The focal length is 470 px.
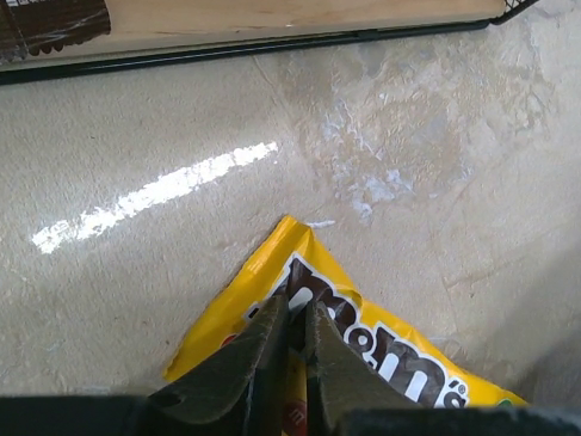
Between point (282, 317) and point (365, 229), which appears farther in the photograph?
point (365, 229)

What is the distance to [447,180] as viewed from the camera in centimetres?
19.4

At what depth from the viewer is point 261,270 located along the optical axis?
0.508 feet

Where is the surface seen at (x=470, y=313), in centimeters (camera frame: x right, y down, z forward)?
(7.6, 4.0, 19.1)

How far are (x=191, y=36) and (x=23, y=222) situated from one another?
0.073m

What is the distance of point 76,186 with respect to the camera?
0.143 meters

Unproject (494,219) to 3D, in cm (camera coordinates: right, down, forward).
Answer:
(9.1, 0.1, 20.1)

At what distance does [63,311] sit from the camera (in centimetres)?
13.8

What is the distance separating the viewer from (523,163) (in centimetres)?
21.2

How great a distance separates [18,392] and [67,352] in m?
0.015

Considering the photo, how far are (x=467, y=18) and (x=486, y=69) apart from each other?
0.093 ft

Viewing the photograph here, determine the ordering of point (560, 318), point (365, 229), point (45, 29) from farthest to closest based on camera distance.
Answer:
point (560, 318) → point (365, 229) → point (45, 29)

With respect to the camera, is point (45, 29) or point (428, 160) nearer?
point (45, 29)

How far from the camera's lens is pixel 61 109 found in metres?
0.144

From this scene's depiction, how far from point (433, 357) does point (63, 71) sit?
0.488 ft

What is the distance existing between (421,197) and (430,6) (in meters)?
0.075

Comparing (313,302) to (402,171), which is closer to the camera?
(313,302)

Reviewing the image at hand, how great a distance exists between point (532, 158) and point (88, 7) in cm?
19.1

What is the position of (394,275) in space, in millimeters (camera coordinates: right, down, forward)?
(41, 22, 179)

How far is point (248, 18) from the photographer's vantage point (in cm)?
15.2

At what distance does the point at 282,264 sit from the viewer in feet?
0.506

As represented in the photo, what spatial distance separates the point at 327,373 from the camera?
0.086m

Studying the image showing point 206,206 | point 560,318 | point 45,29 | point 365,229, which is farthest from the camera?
point 560,318
